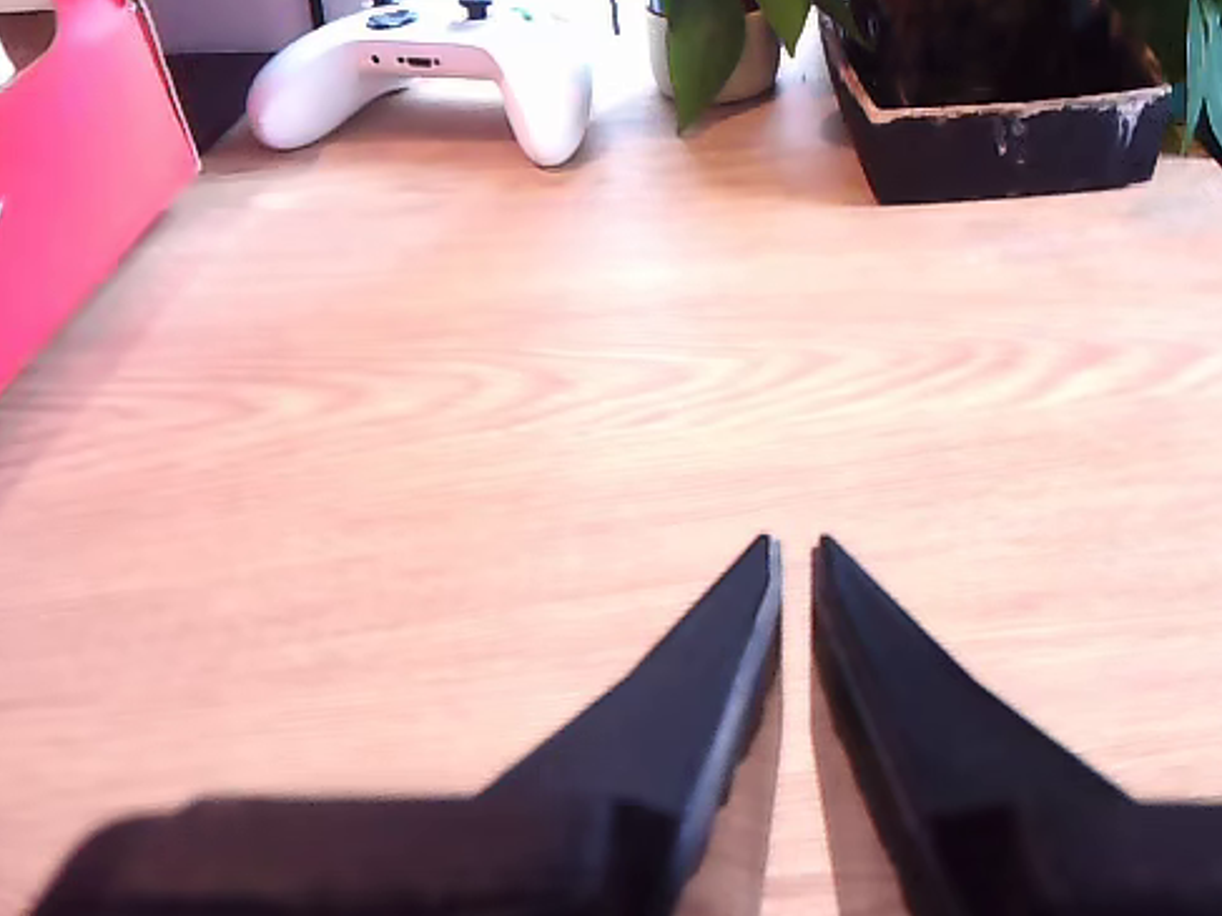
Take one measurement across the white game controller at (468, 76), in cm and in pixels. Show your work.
Actual span ≈ 14.7 cm
Edge pixels: (269, 63), (590, 84)
Apparent span = √((590 − 269)² + (84 − 63)²) = 322 px
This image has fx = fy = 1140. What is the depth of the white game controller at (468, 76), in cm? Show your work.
Depth = focal length × actual span / apparent span = 1140 × 14.7 / 322 = 52.0 cm
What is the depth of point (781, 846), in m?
0.235
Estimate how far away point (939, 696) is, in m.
0.092
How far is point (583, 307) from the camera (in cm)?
40.3
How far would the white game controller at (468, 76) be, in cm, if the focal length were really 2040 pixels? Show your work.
Depth = focal length × actual span / apparent span = 2040 × 14.7 / 322 = 93.1 cm
